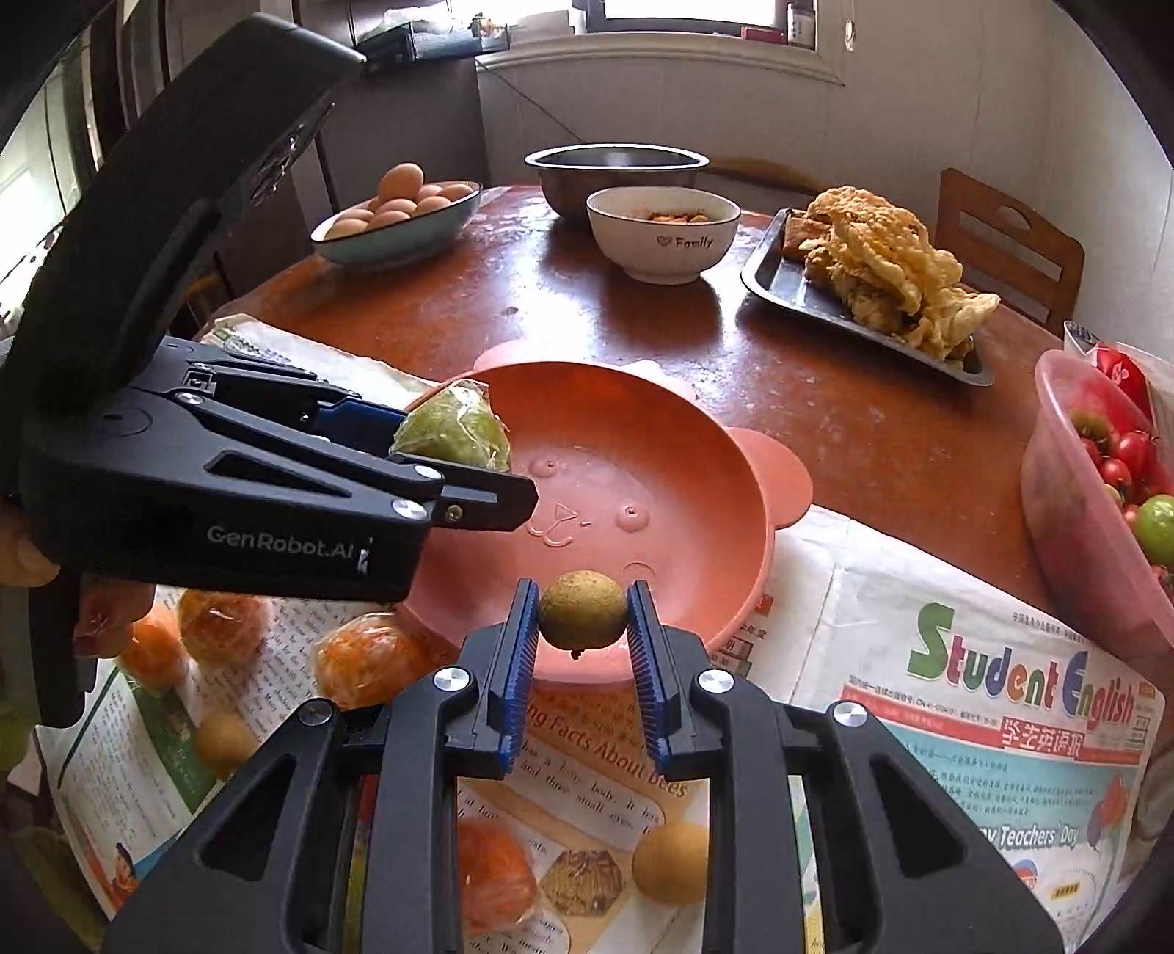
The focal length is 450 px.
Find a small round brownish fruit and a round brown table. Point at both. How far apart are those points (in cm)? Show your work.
Small round brownish fruit: pixel (584, 610), depth: about 10.8 cm
Round brown table: pixel (844, 412), depth: about 21.4 cm
Offset in the image plane: about 16.0 cm
Depth offset = 21.4 - 10.8 = 10.6 cm
Distance = sqrt(offset in the image plane^2 + depth offset^2) = sqrt(16.0^2 + 10.6^2) = 19.2 cm
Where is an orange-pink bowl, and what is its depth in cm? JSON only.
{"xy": [661, 478], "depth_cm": 18.0}
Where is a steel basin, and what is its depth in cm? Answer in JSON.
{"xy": [617, 173], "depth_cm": 31.9}
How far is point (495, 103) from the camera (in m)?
0.852
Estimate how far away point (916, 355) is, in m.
0.219
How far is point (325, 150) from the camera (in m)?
0.553
